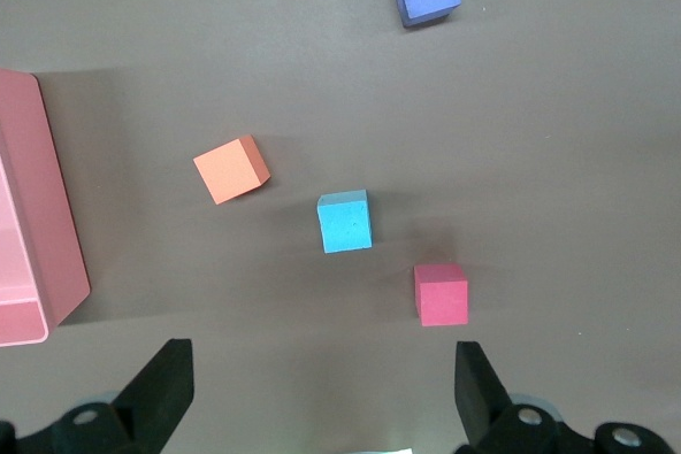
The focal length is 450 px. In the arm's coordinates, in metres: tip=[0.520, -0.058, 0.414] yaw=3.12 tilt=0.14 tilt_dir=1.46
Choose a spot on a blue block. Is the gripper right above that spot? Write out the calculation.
Blue block: pixel (342, 212)
Where the gripper would land: (350, 158)
Gap right in the picture ≈ -0.009 m
Gap up in the picture ≈ -0.052 m
Picture right, in the arm's axes = (cos(yaw), sin(yaw)) = (cos(3.12), sin(3.12)) = (-1.000, 0.022)
Picture up, in the arm's axes = (-sin(yaw), cos(yaw)) = (-0.022, -1.000)
Move = gap right × picture right + gap up × picture up = -0.009 × (-1.000, 0.022) + (-0.052) × (-0.022, -1.000) = (0.010, 0.052) m
New position = tip + move = (0.520, -0.058) + (0.010, 0.052) = (0.530, -0.006) m
Distance to move = √(0.010² + 0.052²) = 0.053 m
Lined up (within 0.02 m)? 0.053 ≥ 0.02, so no
